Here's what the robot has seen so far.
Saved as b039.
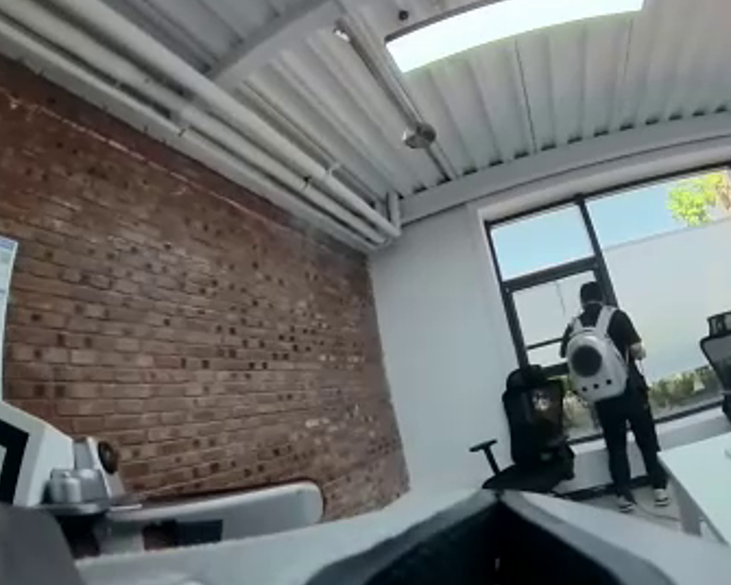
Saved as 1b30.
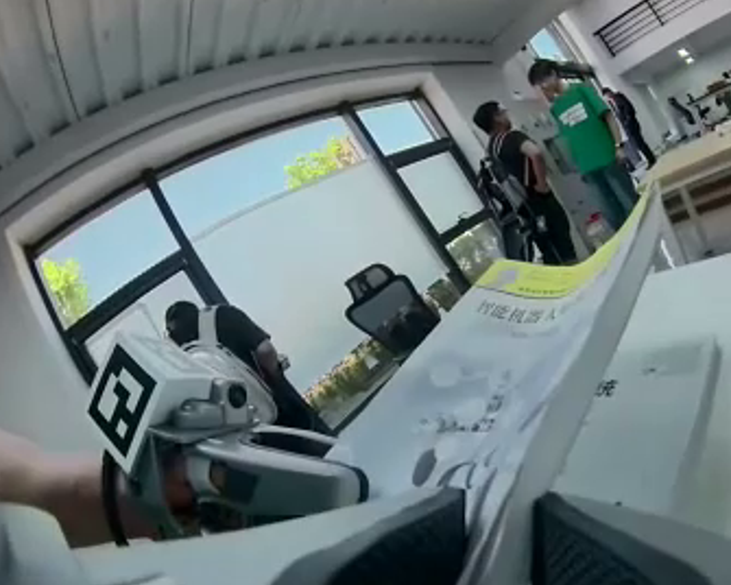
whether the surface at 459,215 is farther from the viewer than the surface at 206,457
Yep.
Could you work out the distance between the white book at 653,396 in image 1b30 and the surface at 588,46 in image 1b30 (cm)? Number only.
676
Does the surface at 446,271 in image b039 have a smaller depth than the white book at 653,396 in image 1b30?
Nope.
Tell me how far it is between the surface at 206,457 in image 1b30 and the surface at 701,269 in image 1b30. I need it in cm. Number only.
50
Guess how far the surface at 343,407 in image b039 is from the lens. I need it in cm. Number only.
229
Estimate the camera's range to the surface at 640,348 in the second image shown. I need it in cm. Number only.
23
